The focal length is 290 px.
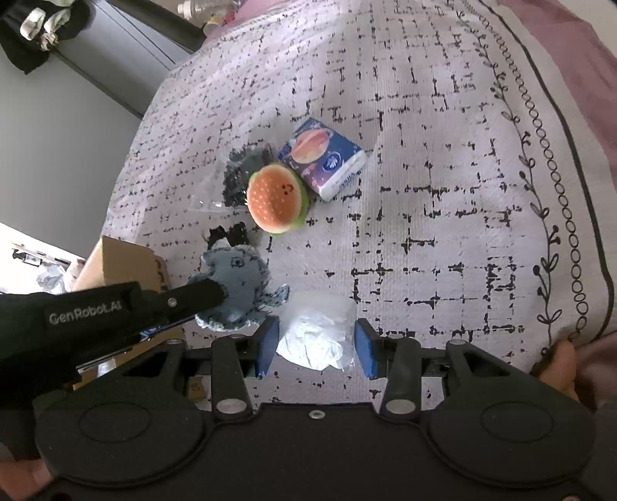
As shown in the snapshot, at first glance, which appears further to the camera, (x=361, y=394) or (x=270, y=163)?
(x=270, y=163)

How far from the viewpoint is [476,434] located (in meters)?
0.043

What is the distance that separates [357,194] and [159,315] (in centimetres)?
17.3

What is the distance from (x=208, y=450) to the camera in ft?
0.137

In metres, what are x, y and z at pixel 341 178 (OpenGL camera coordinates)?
(0.020, 0.061, -0.227)

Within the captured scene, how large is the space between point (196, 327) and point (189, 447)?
26.7 cm

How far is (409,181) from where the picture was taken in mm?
214

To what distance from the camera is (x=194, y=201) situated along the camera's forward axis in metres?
0.341

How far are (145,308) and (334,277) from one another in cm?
14.2

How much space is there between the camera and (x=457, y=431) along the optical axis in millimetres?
45

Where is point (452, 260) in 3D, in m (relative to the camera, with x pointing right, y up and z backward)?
(0.094, -0.004, -0.186)

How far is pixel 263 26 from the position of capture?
0.440m

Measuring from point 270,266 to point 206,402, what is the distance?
0.506 ft

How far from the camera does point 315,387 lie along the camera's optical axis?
7.76 inches

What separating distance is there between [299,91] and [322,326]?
0.939 ft

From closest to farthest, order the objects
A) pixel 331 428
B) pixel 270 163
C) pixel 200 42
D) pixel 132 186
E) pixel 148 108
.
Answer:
1. pixel 331 428
2. pixel 270 163
3. pixel 132 186
4. pixel 148 108
5. pixel 200 42

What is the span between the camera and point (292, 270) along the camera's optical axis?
236mm

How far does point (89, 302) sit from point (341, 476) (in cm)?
10.1

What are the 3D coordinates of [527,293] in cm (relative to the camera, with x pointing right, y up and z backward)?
(14.3, -2.6, -15.6)

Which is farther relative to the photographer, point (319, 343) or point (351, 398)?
point (351, 398)

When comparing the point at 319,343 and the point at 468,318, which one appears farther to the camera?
the point at 468,318

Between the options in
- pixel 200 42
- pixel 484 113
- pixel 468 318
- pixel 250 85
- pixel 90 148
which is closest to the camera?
pixel 468 318

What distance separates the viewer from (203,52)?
51.5 cm
